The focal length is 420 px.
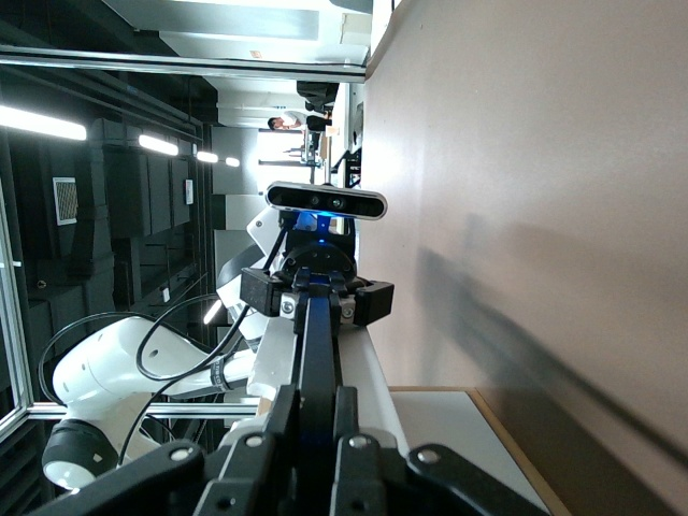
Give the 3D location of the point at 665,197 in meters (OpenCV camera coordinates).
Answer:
(0.149, -0.029, 0.192)

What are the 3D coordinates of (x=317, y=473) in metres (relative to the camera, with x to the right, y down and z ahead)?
(-0.009, 0.069, 0.134)

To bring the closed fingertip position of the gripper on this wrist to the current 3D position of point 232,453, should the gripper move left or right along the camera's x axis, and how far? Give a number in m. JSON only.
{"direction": "left", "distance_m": 0.021}

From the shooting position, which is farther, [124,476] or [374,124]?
[374,124]

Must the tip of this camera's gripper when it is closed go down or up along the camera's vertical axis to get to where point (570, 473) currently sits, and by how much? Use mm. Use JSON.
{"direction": "down", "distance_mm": 76}

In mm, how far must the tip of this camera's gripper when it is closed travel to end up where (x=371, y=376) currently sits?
64

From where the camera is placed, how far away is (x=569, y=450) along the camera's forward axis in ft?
0.860

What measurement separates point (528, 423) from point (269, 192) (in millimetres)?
272

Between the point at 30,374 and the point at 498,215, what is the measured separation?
5.564 ft

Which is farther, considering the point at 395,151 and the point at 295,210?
the point at 395,151

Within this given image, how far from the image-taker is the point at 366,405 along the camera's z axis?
195mm

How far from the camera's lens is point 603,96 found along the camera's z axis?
23.5 cm

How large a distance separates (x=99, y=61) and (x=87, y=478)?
44.36 inches

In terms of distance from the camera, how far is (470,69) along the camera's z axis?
1.442ft

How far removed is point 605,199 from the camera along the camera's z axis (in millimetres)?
233

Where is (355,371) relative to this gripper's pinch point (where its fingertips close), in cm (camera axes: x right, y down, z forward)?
(1.5, 0.1, 6.2)

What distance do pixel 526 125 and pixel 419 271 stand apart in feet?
1.098

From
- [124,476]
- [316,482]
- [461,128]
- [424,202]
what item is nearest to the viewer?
[124,476]

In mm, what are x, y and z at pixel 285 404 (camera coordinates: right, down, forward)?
(-21, 50, 142)

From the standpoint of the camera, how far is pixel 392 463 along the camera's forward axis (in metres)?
0.116

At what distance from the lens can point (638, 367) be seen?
8.16 inches

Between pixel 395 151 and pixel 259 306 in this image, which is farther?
pixel 395 151

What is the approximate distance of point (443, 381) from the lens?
0.514 metres

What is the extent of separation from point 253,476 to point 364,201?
0.282 meters

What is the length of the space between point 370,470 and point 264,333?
0.183 meters

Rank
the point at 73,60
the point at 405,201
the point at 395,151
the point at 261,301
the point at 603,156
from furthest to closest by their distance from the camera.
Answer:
the point at 73,60, the point at 395,151, the point at 405,201, the point at 261,301, the point at 603,156

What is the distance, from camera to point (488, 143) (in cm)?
39.3
